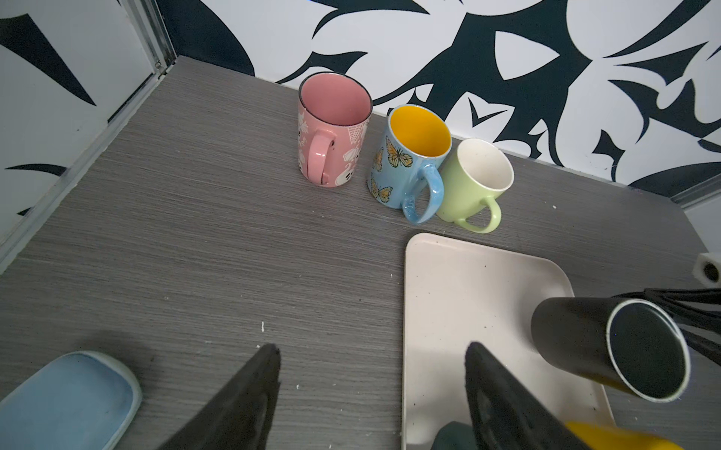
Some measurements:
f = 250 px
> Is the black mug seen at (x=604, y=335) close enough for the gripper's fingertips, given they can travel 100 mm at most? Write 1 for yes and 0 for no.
0
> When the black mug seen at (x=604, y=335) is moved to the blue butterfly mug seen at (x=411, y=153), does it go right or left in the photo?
left
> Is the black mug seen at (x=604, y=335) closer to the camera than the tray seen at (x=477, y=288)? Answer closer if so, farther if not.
closer
